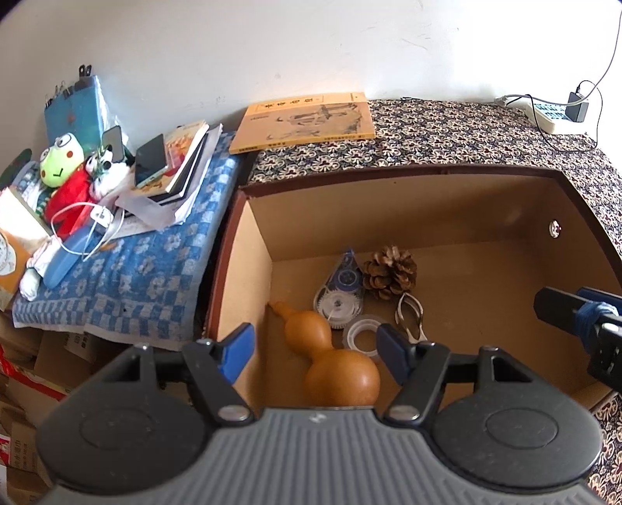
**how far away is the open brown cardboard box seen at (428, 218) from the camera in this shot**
25.9 cm.

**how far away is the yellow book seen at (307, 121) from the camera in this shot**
47.2 cm.

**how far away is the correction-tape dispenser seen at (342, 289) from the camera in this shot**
26.8 cm.

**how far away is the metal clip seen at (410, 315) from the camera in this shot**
24.6 cm.

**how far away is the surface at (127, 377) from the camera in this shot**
7.2 cm.

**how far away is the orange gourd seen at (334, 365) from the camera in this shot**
18.6 cm.

